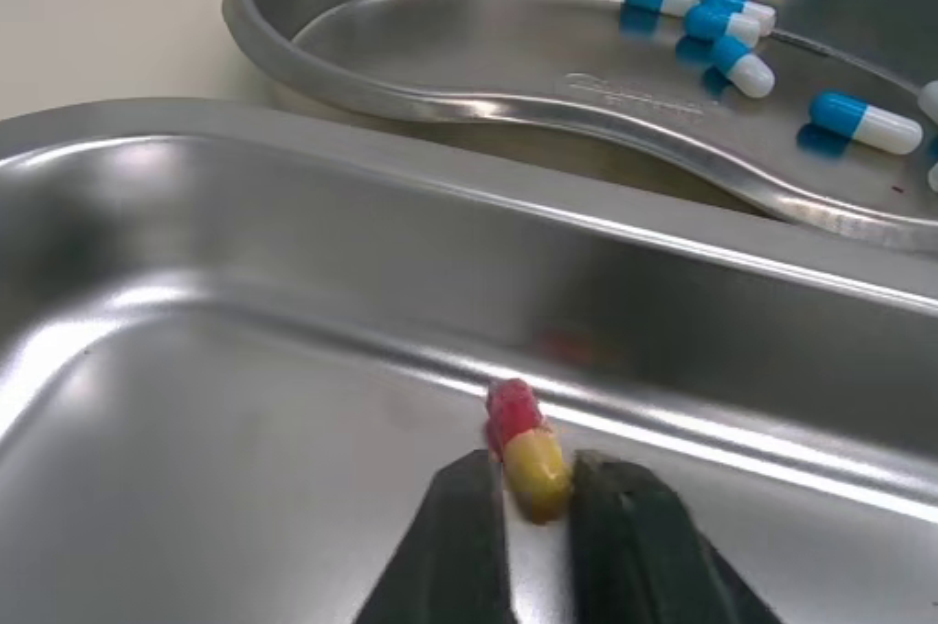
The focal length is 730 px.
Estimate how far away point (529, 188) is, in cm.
10.7
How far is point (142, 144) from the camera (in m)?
0.106
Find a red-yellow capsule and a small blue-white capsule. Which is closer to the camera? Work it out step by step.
Red-yellow capsule: pixel (524, 441), depth ≈ 10.2 cm
Small blue-white capsule: pixel (834, 111), depth ≈ 16.2 cm
Compare the depths: 10.2 < 16.2
Closer to the camera: red-yellow capsule
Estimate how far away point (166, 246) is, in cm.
11.9
